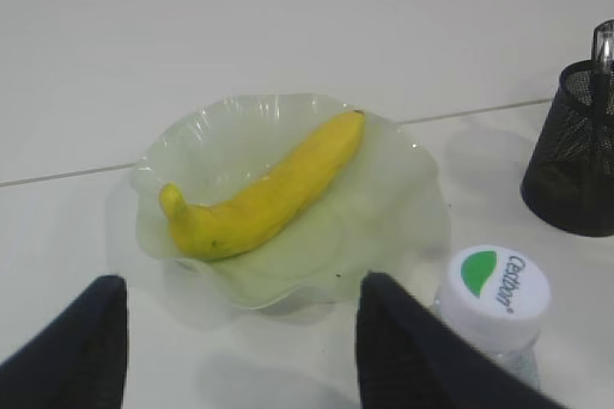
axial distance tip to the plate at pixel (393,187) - 30.5cm
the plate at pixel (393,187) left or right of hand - right
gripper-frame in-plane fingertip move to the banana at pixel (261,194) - right by 1.7cm, down by 9.9cm
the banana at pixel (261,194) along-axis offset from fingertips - 28.8cm
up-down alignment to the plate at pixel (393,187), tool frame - down by 10.0cm
